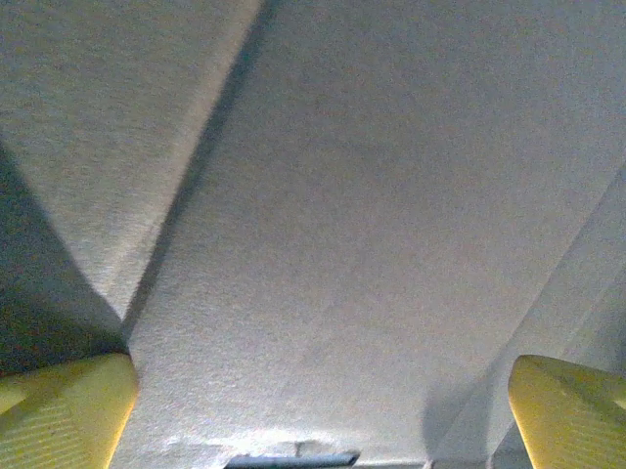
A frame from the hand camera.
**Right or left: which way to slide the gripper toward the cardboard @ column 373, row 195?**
right

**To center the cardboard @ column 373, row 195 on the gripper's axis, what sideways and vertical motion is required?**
right by 1.5 centimeters; up by 3.4 centimeters

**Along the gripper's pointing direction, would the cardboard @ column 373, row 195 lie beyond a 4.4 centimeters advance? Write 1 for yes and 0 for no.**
0

